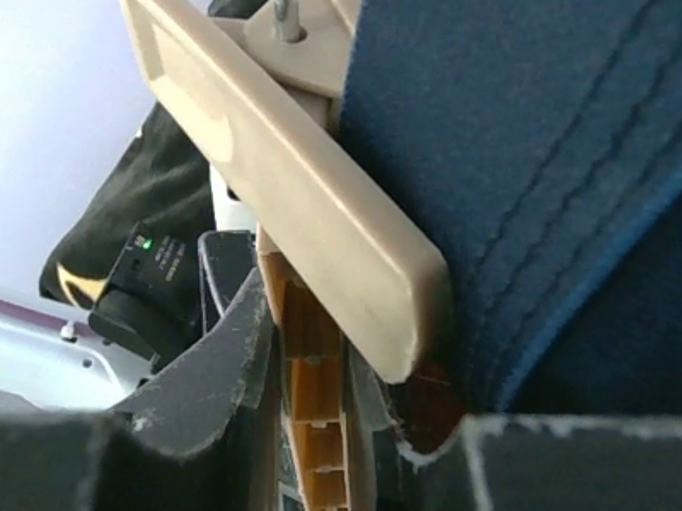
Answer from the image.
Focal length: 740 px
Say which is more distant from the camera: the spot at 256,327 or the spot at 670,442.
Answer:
The spot at 256,327
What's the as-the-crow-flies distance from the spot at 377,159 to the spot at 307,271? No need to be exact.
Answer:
2 centimetres
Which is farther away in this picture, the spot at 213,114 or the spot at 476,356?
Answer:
The spot at 213,114
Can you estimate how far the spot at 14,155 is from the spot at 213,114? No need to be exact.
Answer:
78 centimetres
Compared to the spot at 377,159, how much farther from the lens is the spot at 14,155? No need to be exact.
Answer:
71 centimetres
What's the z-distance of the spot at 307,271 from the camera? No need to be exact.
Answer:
10 centimetres
